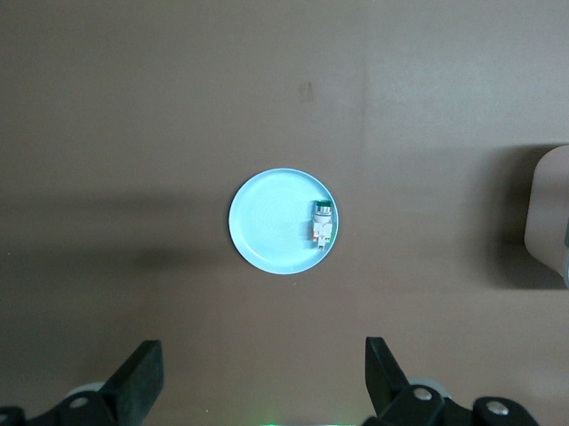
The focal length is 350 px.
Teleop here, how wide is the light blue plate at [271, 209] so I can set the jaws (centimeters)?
18.6
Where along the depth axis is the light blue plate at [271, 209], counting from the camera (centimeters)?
59.2
